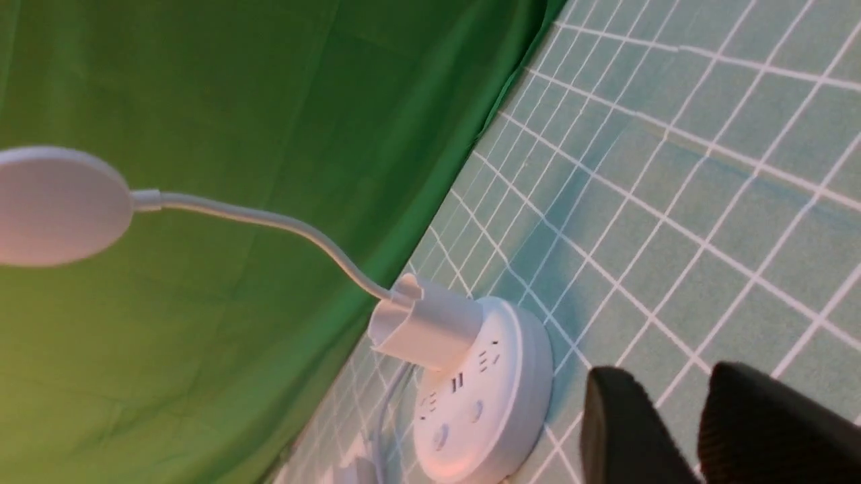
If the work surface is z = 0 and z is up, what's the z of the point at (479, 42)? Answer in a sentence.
Its height is 5.0 cm.
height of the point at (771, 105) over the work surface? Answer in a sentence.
It's 0.0 cm up.
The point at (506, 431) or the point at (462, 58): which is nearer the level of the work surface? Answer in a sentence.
The point at (506, 431) is lower.
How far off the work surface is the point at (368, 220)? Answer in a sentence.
Its height is 6.0 cm.
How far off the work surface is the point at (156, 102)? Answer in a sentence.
It's 28.9 cm up.
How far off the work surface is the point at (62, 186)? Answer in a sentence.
It's 29.3 cm up.
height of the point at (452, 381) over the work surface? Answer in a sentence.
It's 2.9 cm up.
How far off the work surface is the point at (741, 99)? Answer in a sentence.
Its height is 0.0 cm.
